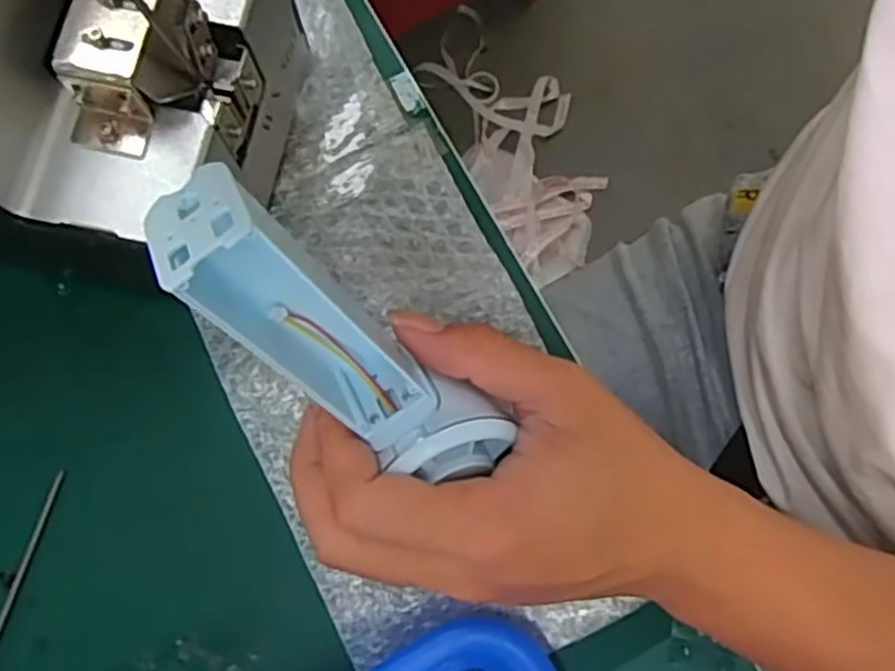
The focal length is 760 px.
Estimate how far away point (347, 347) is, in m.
0.203
